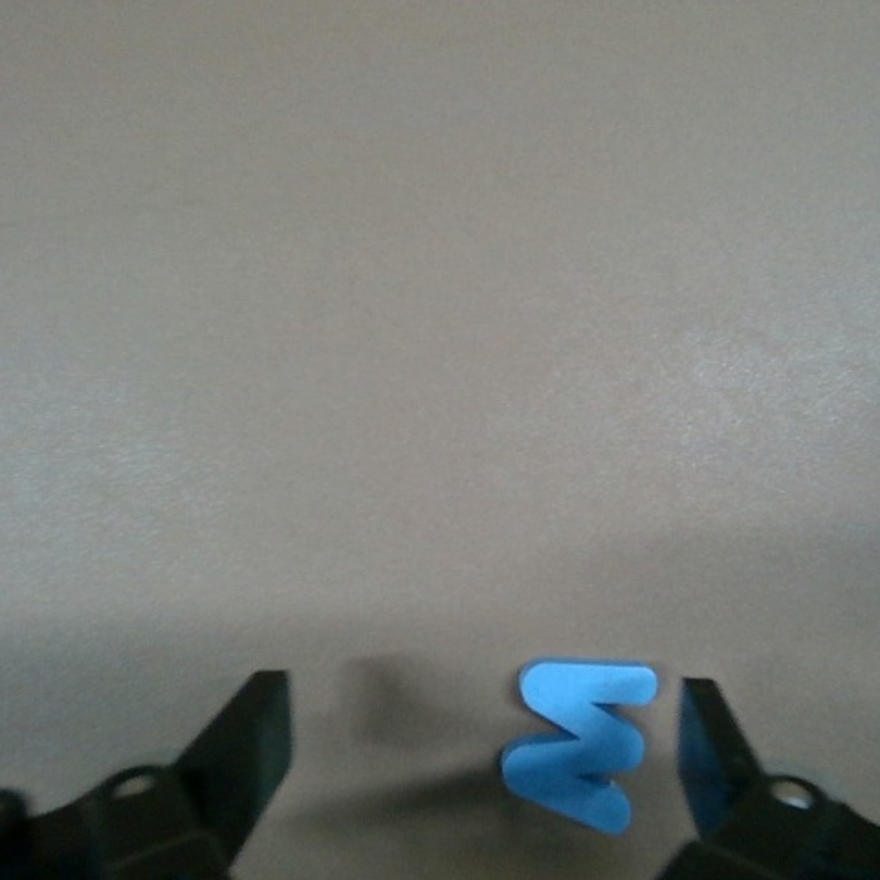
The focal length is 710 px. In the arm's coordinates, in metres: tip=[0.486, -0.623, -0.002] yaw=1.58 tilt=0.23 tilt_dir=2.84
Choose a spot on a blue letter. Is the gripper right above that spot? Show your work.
Blue letter: pixel (578, 743)
Spot straight below the gripper: (485, 711)
Gap right in the image ≈ 0.021 m
Gap up in the image ≈ -0.006 m
Image right, in the arm's axes = (cos(yaw), sin(yaw)) = (cos(1.58), sin(1.58)) = (-0.009, 1.000)
Image up, in the arm's axes = (-sin(yaw), cos(yaw)) = (-1.000, -0.009)
Move = gap right * image right + gap up * image up = 0.021 * (-0.009, 1.000) + (-0.006) * (-1.000, -0.009) = (0.006, 0.021) m
Target = tip + move = (0.486, -0.623) + (0.006, 0.021) = (0.492, -0.602) m
Distance to move = sqrt(0.006^2 + 0.021^2) = 0.022 m
Lined up (within 0.02 m)? 0.022 >= 0.02, so no
